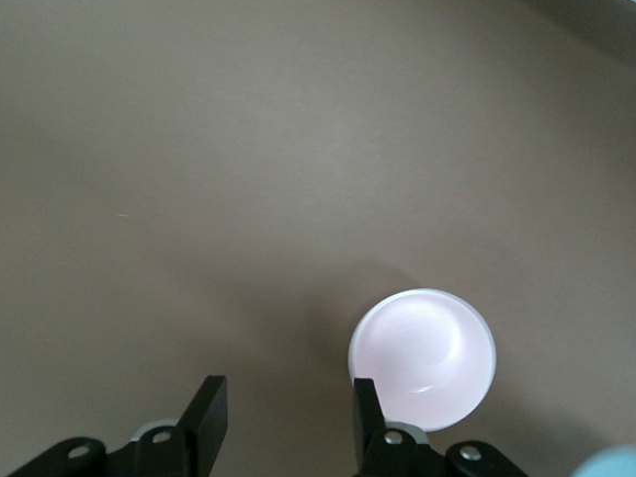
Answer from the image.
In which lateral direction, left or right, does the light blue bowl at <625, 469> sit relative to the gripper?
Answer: right
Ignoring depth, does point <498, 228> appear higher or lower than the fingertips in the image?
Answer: higher
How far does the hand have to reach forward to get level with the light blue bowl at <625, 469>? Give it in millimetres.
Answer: about 219 mm
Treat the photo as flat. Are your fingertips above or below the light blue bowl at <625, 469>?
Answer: above
